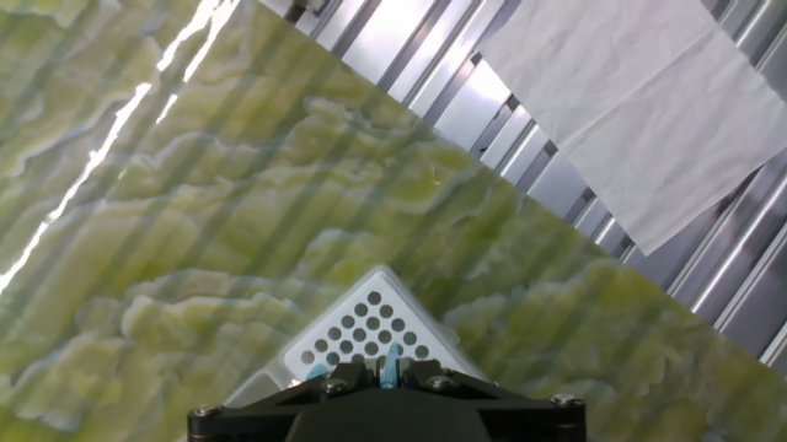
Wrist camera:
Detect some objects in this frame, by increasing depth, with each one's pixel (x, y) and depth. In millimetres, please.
- white perforated plastic rack: [378, 313], 324 mm
- white cloth: [654, 106], 379 mm

